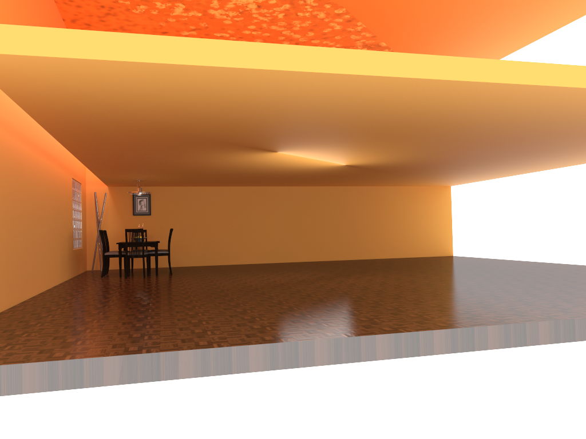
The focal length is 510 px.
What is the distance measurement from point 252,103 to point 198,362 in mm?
2041

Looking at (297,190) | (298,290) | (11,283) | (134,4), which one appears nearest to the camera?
(11,283)

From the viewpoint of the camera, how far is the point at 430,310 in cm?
425

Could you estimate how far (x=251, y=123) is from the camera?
4744mm

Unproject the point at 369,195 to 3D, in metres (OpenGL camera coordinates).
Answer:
(1.81, 0.57, -11.95)

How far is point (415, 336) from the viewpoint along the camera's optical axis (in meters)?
3.39

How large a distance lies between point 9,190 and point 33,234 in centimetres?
107

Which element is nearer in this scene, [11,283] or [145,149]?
[11,283]

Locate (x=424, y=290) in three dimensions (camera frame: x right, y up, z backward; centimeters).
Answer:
(148, -79, -568)

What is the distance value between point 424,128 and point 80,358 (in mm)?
3845

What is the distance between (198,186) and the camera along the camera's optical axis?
35.5ft

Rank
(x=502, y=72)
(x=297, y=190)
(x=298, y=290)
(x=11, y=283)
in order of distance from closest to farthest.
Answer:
(x=502, y=72) → (x=11, y=283) → (x=298, y=290) → (x=297, y=190)

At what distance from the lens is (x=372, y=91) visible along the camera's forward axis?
148 inches

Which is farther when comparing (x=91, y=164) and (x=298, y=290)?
(x=91, y=164)

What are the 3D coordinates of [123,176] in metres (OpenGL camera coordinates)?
(-2.91, 0.74, -8.73)

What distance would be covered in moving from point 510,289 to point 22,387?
4743mm

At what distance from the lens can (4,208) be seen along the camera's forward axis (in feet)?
16.2

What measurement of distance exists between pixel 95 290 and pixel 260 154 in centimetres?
276

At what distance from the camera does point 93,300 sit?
5.43 metres

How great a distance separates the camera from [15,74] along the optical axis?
316cm

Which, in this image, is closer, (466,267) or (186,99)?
(186,99)

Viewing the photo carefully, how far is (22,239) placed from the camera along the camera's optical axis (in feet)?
18.2

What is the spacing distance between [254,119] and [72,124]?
1.67 meters
